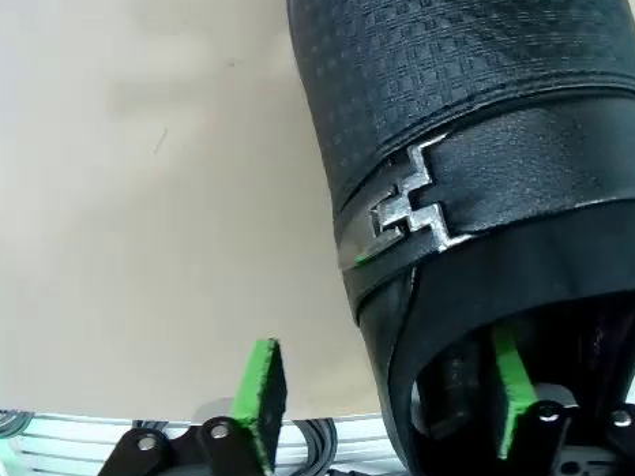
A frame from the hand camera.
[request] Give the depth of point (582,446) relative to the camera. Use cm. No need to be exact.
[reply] 9
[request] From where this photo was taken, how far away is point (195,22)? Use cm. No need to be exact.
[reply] 14
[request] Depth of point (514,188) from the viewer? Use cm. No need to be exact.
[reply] 8
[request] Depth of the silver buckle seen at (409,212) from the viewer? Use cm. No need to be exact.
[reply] 9
